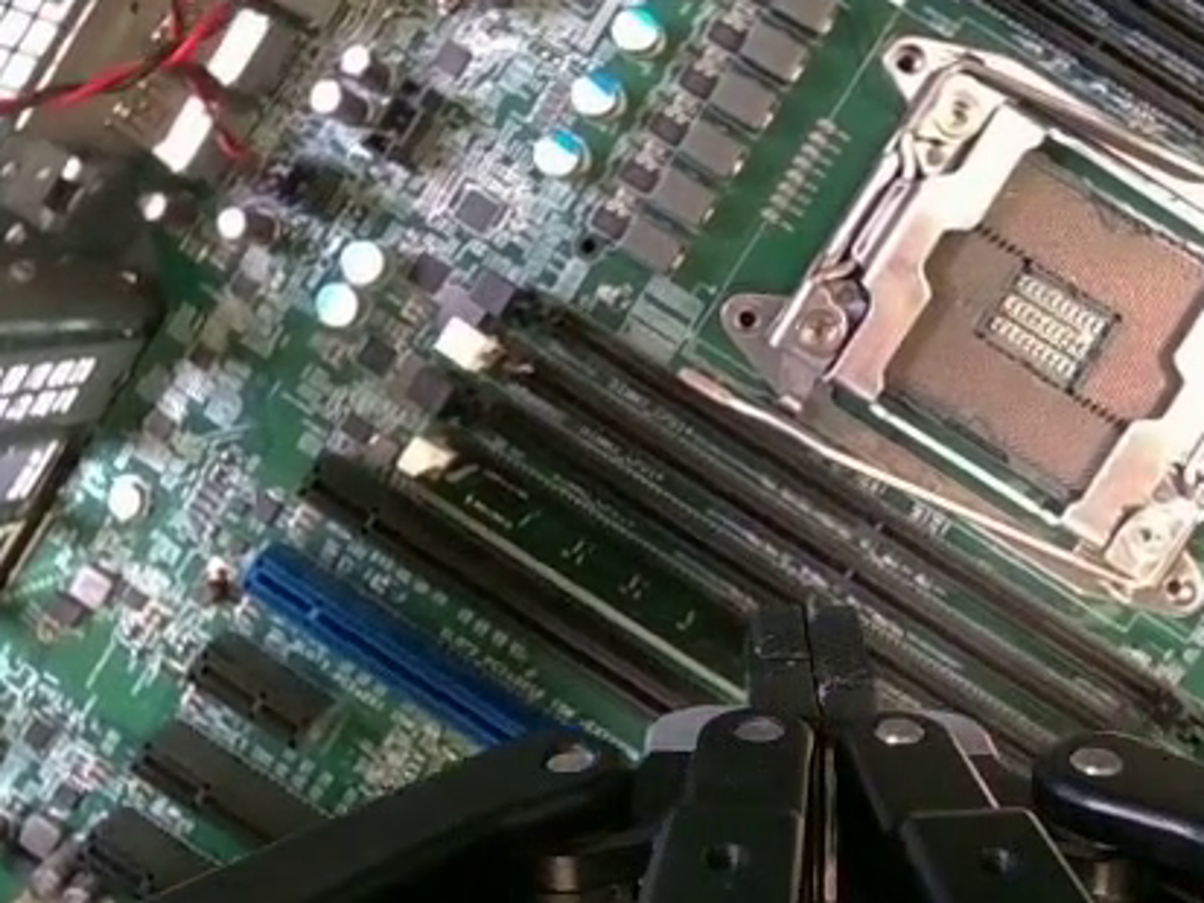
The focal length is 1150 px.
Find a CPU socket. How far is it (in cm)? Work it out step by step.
Pixel: (1074, 313)
Edge pixels: (949, 493), (1161, 144)
Size in the image = √((1161 − 949)² + (493 − 144)²) = 408 px
True size ≈ 7.4 cm
Distance from the camera = focal length × true size / size in the image = 1150 × 7.4 / 408 = 20.9 cm
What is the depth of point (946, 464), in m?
0.208
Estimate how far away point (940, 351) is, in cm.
20.8
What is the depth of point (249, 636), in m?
0.219
